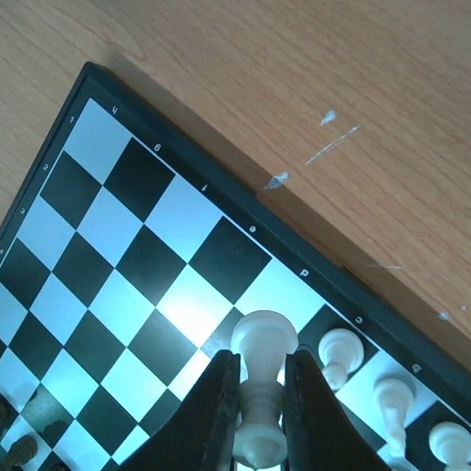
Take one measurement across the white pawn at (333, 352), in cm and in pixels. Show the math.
Real size ≈ 2.0 cm
Edge pixels: (320, 341), (354, 370)
Apparent size = √((354 − 320)² + (370 − 341)²) = 45 px
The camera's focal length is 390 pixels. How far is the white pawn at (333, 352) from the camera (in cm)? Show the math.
Distance = focal length × real size ÷ apparent size = 390 × 2.0 ÷ 45 = 17.3 cm
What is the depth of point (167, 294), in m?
0.199
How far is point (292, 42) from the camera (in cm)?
18.1
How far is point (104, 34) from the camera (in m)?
0.211
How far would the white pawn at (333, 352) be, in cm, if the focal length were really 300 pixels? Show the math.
Distance = focal length × real size ÷ apparent size = 300 × 2.0 ÷ 45 = 13.3 cm
